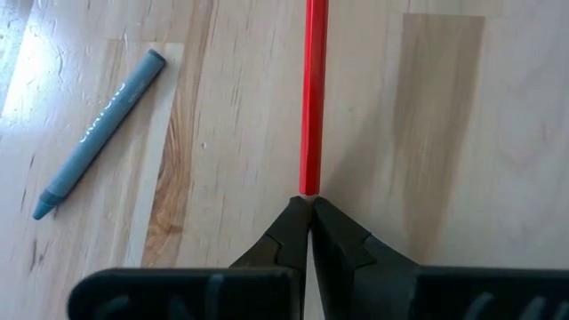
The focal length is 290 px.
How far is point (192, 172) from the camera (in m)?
0.118
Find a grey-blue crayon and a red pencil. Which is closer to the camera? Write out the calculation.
Grey-blue crayon: at (101, 129), depth ≈ 12.0 cm
Red pencil: at (316, 21), depth ≈ 9.6 cm
Comparison: 9.6 < 12.0
Closer to the camera: red pencil
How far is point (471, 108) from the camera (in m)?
0.107
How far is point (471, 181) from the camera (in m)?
0.103
